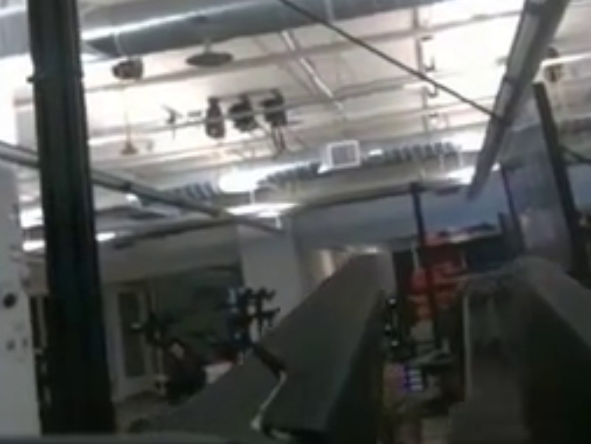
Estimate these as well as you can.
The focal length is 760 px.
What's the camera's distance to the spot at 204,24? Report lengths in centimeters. 378.5 centimeters.
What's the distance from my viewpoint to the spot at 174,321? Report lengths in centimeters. 523.8 centimeters.
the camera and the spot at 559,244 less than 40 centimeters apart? No.
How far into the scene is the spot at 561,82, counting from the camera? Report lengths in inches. 199.5 inches.
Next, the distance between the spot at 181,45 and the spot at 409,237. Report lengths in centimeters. 218.2 centimeters.
